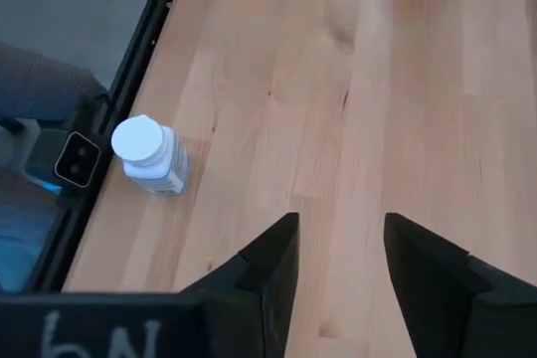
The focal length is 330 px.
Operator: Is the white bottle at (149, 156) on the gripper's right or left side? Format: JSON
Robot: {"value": "left"}
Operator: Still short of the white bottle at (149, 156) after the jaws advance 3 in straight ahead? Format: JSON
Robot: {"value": true}
